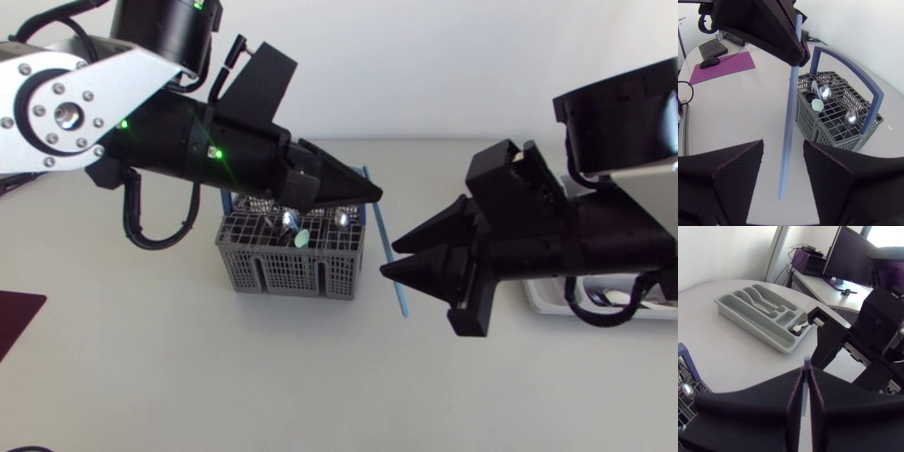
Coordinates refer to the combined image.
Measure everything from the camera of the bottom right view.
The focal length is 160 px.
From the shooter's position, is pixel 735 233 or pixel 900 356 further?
pixel 900 356

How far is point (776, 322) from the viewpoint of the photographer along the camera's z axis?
582 mm

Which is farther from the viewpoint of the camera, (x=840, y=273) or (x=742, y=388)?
(x=840, y=273)

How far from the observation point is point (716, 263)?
73.5 cm

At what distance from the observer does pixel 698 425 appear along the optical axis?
34 mm

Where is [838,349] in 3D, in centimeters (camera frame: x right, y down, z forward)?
(5.3, 1.2, 17.1)

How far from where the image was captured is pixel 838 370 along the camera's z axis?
1.757ft

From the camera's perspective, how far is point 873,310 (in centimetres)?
12.6

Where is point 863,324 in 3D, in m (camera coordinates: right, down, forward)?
(0.079, -0.016, 0.156)

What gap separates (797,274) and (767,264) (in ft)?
1.458

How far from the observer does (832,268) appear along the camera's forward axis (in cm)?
113.4

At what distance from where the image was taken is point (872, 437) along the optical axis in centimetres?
3.0

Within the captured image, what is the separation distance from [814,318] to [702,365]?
13.88 inches

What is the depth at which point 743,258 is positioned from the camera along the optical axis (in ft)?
3.080

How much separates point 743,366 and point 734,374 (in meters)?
0.039

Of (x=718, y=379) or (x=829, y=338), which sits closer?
(x=829, y=338)

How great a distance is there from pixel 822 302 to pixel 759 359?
0.678 meters

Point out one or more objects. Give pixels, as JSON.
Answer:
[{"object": "blue strip", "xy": [806, 390]}, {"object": "grey drawer tray", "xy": [764, 312]}]
